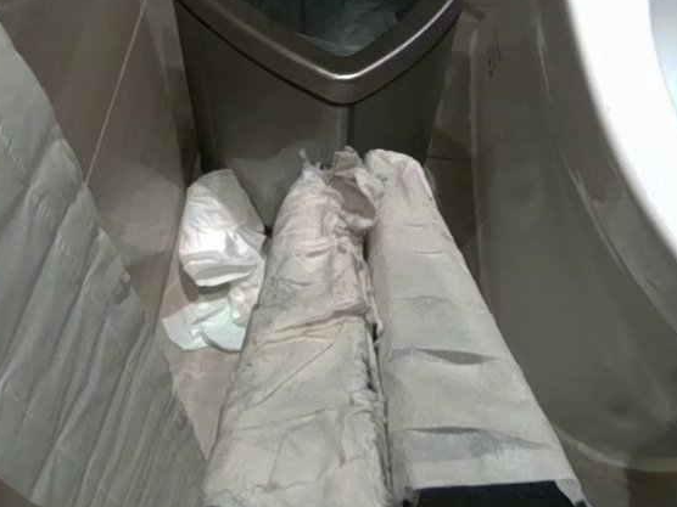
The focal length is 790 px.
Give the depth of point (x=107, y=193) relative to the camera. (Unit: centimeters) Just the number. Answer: 64.2
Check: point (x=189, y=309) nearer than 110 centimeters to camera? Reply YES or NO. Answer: YES
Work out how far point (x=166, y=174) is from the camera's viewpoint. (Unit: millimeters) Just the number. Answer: 822
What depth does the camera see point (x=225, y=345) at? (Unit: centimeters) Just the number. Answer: 82.8
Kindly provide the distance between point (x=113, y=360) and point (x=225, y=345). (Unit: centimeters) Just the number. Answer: 47.9
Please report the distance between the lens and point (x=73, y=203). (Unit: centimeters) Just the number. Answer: 28.7
